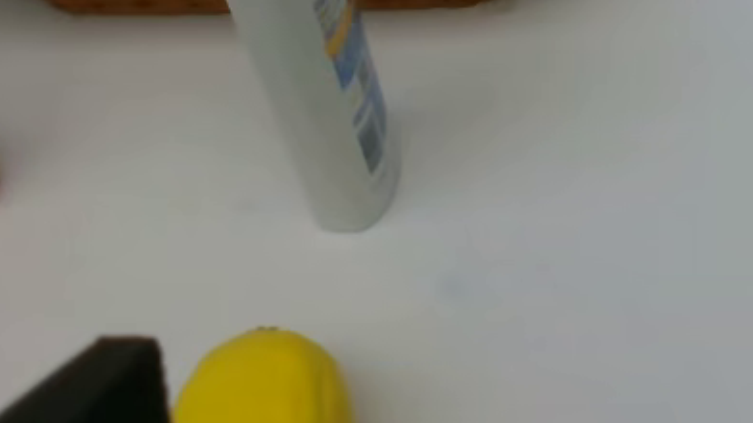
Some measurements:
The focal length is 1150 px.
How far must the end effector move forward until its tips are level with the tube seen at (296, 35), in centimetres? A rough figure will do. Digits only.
27

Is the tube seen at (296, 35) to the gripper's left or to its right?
left

